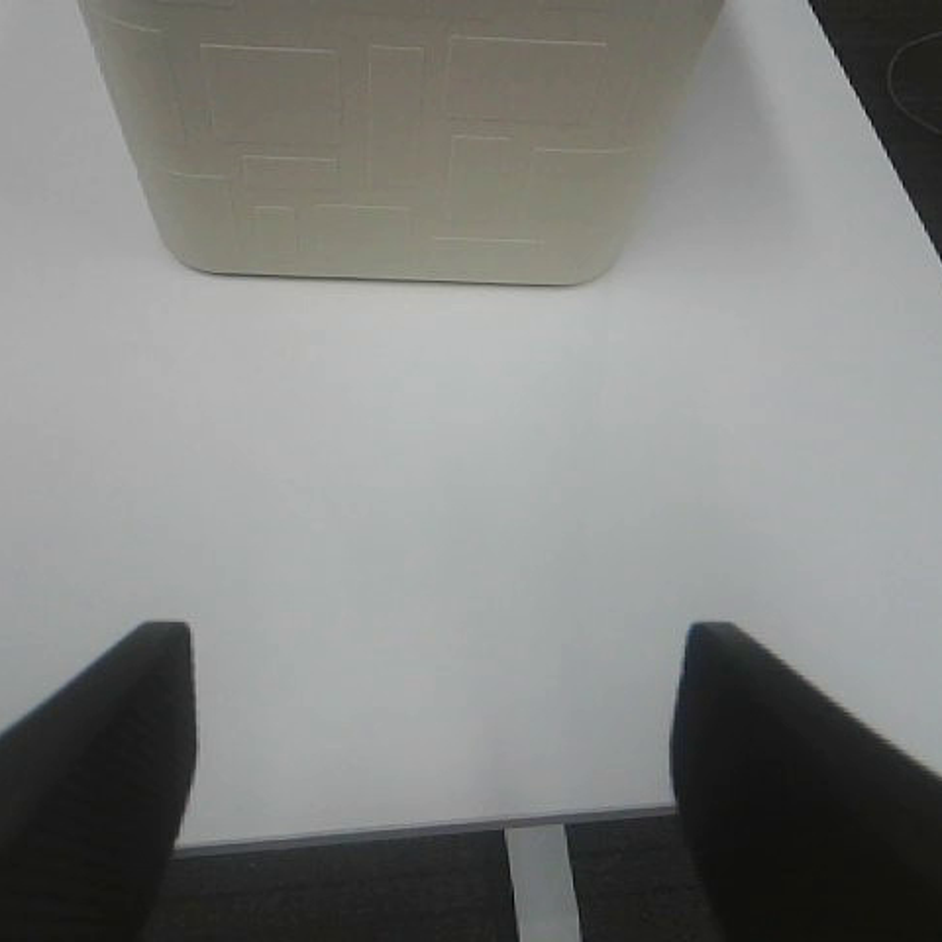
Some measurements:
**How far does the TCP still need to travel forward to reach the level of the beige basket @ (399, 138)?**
0.265 m

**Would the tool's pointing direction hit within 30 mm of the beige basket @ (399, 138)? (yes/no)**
no

